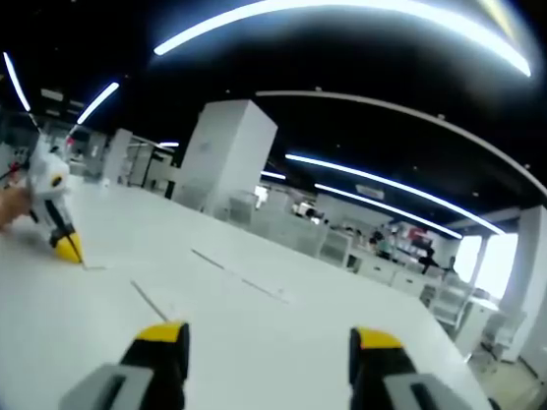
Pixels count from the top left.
Input: In terms of distance from the camera, does the surface at (372, 293) exceed the surface at (430, 330)?
Options: No | Yes
Output: Yes
Input: In terms of distance from the camera, does the surface at (390, 282) exceed the surface at (120, 299)?
Options: No | Yes
Output: Yes
Input: In terms of distance from the camera, does the surface at (290, 151) exceed the surface at (294, 333)?
Options: No | Yes
Output: Yes
